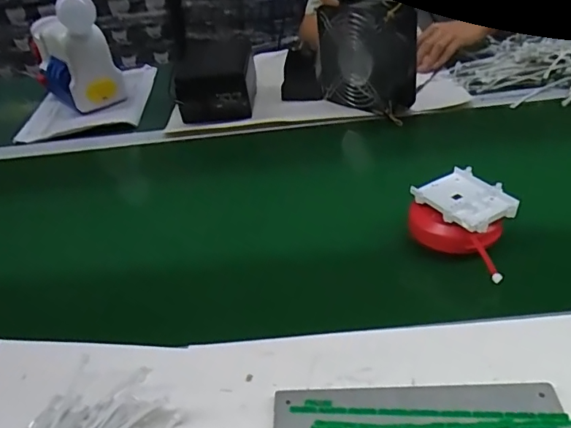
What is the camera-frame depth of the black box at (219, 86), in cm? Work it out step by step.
Opposite edges: (215, 40), (215, 122)
Physical size across the view ≈ 13.8 cm
Size in pixels = 122 - 40 = 82 px
Focal length ≈ 510 px
Depth = focal length · physical size / size in pixels = 510 · 13.8 / 82 = 85.8 cm
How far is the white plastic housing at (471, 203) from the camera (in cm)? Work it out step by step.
Opposite edges: (410, 189), (519, 202)
Physical size across the view ≈ 10.6 cm
Size in pixels = √((519 - 410)² + (202 - 189)²) = 110 px
Depth = focal length · physical size / size in pixels = 510 · 10.6 / 110 = 49.1 cm
